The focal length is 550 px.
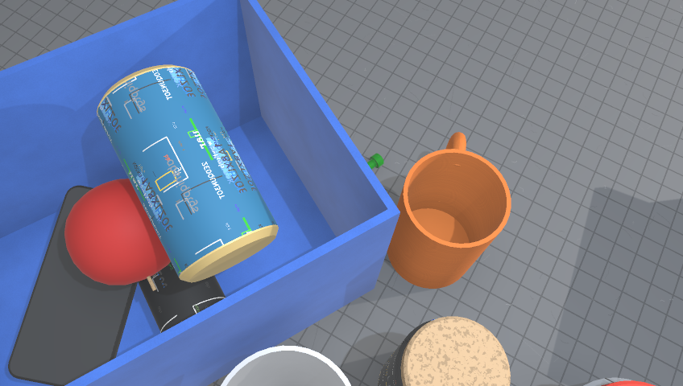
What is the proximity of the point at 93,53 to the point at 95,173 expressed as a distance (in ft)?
0.447

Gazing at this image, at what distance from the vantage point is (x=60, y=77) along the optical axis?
359 millimetres

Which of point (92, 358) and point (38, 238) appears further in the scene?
point (38, 238)

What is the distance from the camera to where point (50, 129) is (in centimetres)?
39.3

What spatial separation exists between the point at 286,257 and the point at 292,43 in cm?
22.9

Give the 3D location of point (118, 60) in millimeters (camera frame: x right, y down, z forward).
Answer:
(-151, -90, 373)

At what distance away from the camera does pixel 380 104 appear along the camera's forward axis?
1.762 ft

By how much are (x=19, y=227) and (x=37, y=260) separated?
0.112 ft

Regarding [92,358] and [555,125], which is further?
[555,125]

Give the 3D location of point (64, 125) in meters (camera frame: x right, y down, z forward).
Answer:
(-0.199, -0.048, 0.397)

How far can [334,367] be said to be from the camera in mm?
335

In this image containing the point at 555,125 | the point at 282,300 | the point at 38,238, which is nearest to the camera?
the point at 282,300

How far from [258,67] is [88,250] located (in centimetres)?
18.7

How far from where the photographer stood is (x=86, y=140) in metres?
0.422

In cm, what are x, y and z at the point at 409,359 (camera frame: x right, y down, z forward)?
(3.8, 9.3, 30.8)

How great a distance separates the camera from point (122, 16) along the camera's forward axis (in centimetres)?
57.1

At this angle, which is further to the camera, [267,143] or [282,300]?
[267,143]

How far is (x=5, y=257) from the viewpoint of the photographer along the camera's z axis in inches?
18.11

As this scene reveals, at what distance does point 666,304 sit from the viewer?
465mm

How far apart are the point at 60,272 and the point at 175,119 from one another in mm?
168

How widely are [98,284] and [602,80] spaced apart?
0.500m

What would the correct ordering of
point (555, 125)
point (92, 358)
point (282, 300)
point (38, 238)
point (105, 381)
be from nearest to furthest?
point (105, 381), point (282, 300), point (92, 358), point (38, 238), point (555, 125)

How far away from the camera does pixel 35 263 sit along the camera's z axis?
459 millimetres
